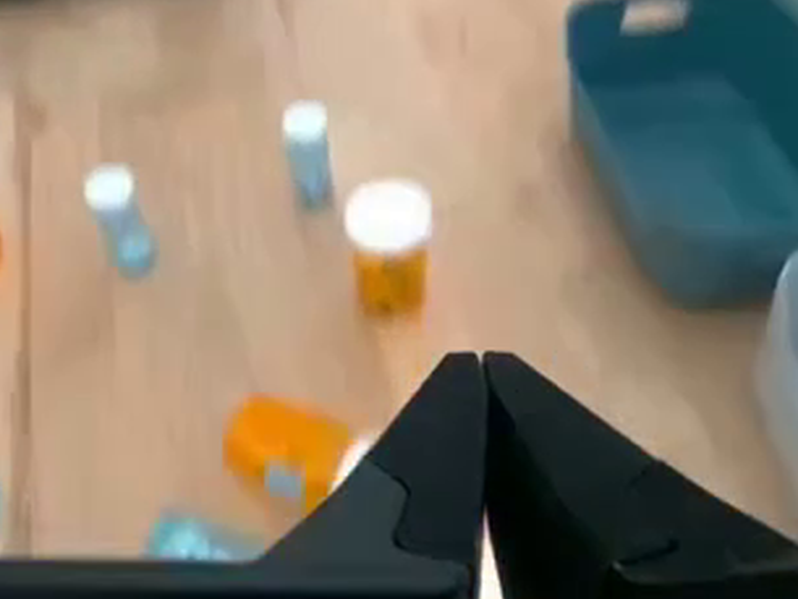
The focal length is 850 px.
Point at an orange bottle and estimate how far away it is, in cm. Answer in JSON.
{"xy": [289, 443], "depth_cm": 38.5}
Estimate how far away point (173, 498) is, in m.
0.409
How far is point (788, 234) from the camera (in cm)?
40.2
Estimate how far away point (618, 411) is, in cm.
43.3
